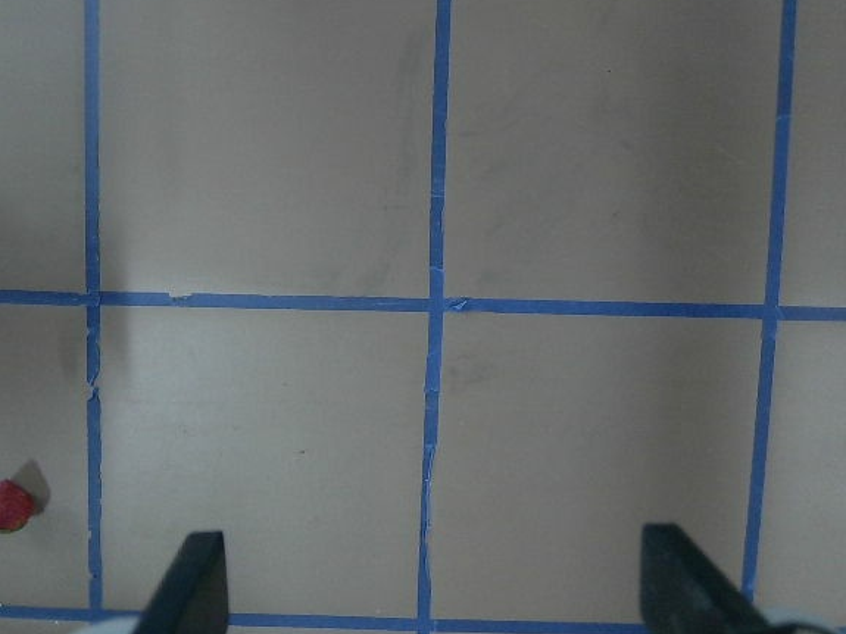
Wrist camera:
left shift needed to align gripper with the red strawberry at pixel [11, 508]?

yes

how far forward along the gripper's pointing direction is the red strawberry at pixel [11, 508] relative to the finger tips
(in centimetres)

29.6 centimetres

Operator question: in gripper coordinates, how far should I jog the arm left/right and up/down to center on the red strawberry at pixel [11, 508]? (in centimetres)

left by 26.8 centimetres and down by 11.9 centimetres

